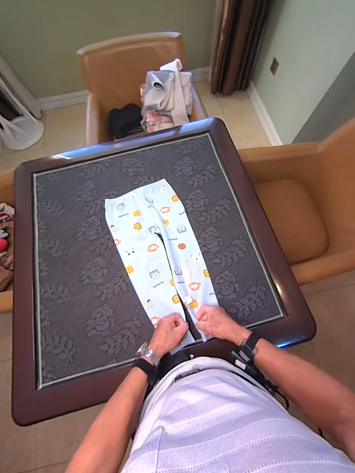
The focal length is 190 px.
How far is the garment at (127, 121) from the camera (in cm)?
122.0
